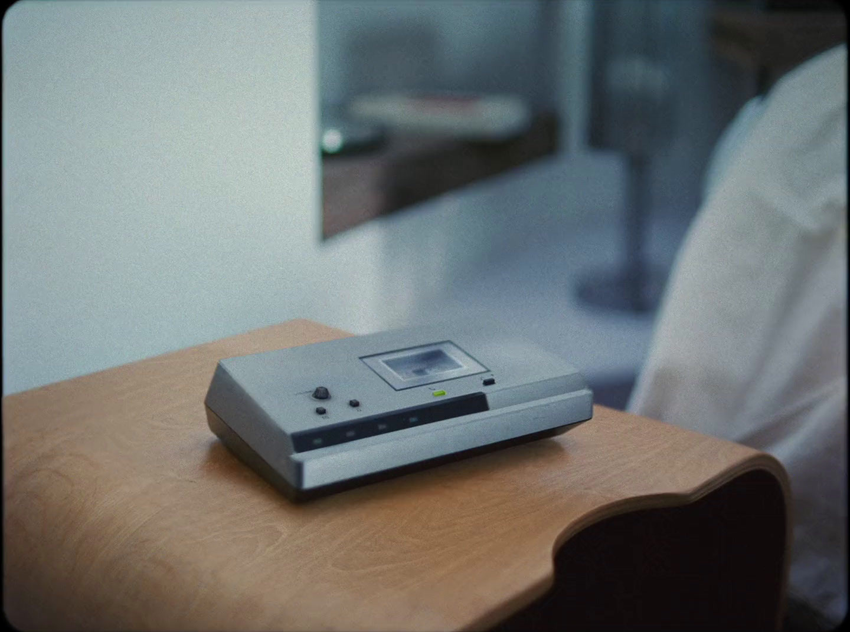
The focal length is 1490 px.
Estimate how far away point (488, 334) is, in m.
1.039
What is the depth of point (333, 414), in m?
0.908
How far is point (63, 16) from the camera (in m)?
1.165
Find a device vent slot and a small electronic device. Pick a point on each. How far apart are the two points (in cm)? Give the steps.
Device vent slot: at (389, 421), depth ≈ 91.5 cm
Small electronic device: at (388, 404), depth ≈ 92.5 cm
Gap across the image ≈ 1.0 cm
Depth gap = 92.5 - 91.5 = 1.0 cm
Total distance = √(gap across the image² + depth gap²) = √(1.0² + 1.0²) = 1.4 cm
